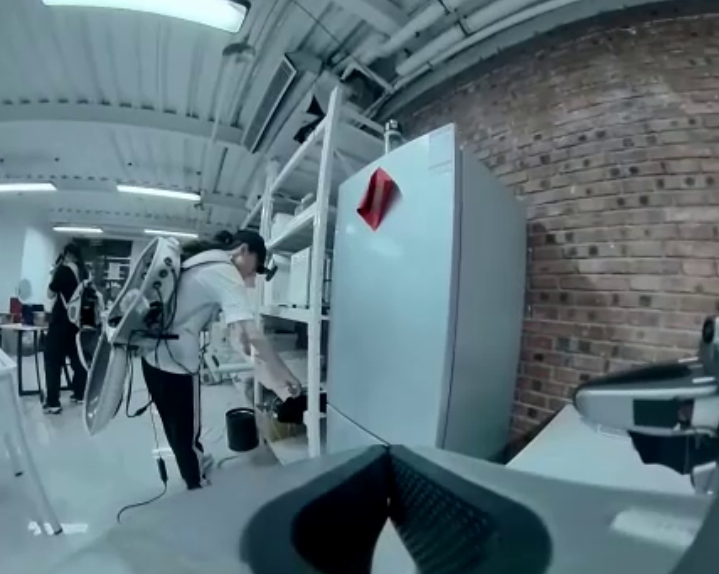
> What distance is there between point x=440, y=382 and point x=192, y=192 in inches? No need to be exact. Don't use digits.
One hundred sixty-five inches
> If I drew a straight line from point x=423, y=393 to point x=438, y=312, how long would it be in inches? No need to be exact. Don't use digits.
Eight inches
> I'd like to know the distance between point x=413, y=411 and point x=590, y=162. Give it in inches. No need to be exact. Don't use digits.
Forty-three inches
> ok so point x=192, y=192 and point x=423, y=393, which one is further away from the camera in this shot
Point x=192, y=192
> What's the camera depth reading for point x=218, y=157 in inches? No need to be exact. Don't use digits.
One hundred sixteen inches
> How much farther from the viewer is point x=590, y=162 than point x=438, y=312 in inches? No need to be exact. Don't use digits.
Six inches
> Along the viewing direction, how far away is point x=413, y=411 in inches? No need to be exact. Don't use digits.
Twenty-two inches
